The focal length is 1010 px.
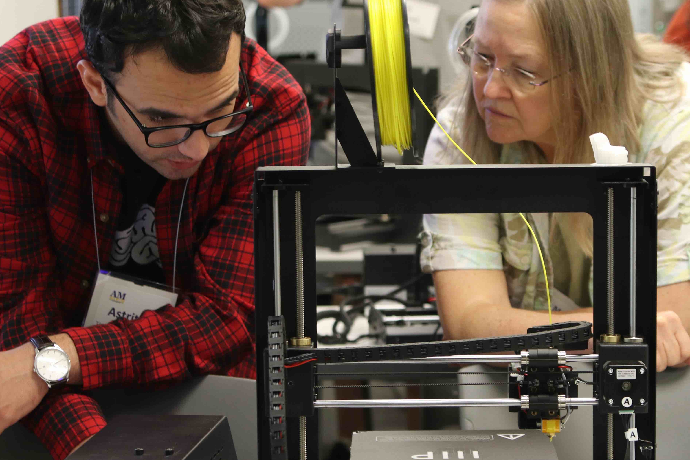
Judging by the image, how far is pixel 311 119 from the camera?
9.38ft

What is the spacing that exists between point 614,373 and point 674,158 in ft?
2.11

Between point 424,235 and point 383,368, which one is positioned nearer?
point 383,368

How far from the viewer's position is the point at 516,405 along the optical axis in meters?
1.08

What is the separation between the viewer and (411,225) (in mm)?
2811

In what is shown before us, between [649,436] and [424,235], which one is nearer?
[649,436]

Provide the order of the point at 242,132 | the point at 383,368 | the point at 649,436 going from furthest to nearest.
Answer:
the point at 242,132 → the point at 383,368 → the point at 649,436

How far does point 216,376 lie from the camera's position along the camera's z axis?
1.55 metres

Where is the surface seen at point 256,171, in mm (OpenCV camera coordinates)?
(-97, -64, 1117)

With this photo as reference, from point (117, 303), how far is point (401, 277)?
90 centimetres

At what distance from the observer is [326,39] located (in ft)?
3.60

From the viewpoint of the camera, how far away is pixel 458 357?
109 centimetres

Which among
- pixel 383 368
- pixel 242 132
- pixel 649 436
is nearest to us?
pixel 649 436

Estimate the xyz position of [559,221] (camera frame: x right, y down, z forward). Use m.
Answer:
(0.36, -0.01, 1.70)

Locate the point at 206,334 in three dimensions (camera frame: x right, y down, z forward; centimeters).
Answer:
(-22, 16, 159)

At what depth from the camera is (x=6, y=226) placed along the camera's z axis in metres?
1.61

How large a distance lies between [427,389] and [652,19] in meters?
4.19

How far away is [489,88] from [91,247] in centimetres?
72

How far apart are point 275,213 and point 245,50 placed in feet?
2.15

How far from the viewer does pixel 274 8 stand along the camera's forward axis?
3962mm

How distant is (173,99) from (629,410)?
0.78 metres

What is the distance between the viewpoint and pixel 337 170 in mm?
1113
